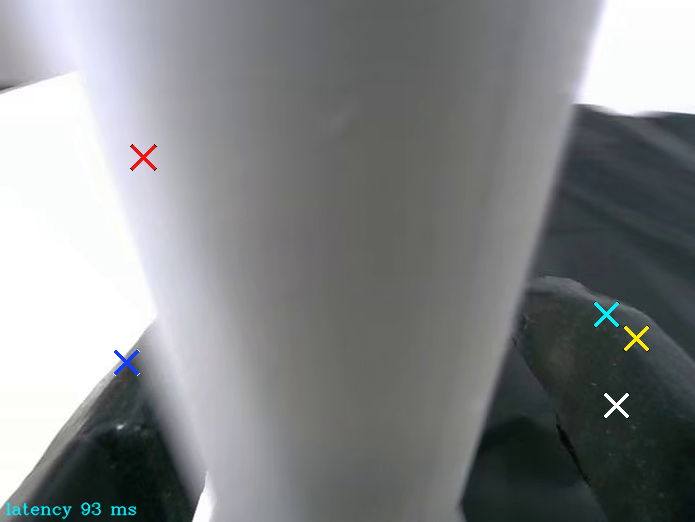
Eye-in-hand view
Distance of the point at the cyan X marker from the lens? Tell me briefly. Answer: Approximately 7 cm.
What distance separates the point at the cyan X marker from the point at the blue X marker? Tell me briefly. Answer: They're about 7 cm apart.
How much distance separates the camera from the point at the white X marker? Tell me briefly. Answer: Looks like 7 cm.
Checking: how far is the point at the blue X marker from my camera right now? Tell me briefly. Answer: Around 6 cm.
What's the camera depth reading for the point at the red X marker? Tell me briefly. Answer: 6 cm, roughly.
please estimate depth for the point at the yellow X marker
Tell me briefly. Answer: It's roughly 6 cm from the lens.
